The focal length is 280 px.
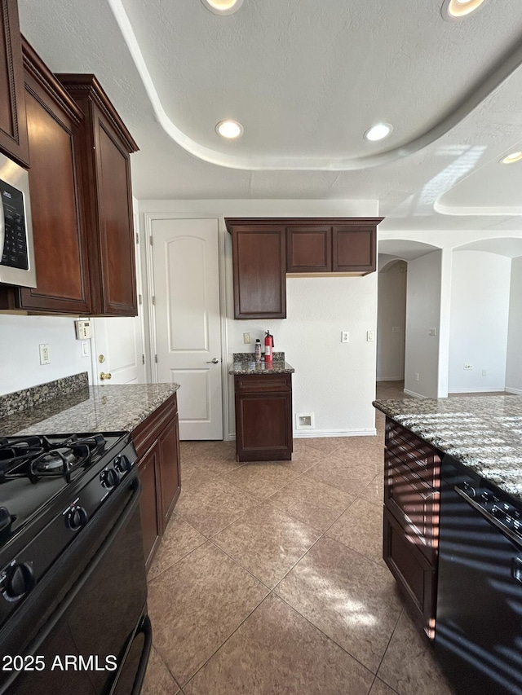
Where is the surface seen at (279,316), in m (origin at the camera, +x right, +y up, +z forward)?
(0.18, 0.31, 2.74)

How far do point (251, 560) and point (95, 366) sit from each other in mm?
1650

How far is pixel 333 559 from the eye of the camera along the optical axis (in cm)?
153

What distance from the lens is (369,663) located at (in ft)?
3.51

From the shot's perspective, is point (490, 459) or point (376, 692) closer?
point (490, 459)

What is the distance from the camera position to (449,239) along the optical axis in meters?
4.08

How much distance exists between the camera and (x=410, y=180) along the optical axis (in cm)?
255

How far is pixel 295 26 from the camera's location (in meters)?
1.29

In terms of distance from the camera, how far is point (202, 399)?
3.01 m

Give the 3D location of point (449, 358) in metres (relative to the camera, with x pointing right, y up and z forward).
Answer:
(3.30, -0.19, 4.84)

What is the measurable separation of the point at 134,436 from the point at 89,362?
103 cm

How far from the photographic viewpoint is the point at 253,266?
2668 mm

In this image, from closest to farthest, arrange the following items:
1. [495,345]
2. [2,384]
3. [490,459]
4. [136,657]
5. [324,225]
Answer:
[490,459] < [136,657] < [2,384] < [324,225] < [495,345]

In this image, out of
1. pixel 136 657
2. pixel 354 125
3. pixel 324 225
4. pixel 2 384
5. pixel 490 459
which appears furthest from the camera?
pixel 324 225

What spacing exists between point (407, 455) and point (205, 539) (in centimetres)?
132

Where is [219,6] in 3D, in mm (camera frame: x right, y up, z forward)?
(-178, 1475, 1190)

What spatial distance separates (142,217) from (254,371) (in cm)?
198

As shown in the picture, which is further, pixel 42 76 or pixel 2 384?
pixel 2 384

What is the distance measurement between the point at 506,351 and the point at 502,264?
1539 millimetres

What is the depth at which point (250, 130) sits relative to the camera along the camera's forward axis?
198 cm

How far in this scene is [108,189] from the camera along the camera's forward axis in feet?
4.95

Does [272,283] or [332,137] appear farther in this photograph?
[272,283]

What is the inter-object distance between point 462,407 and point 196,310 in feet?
7.96
